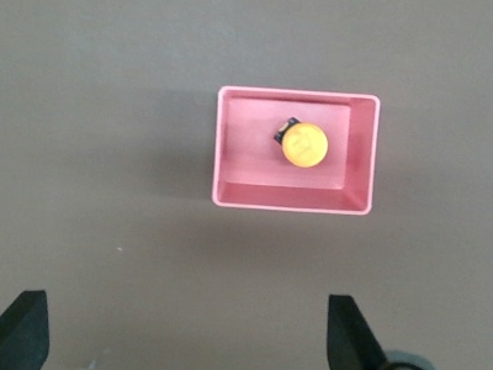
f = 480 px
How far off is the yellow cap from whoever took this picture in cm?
41.1
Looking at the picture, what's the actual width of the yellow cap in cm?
3.9
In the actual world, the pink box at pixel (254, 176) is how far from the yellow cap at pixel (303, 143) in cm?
10.3
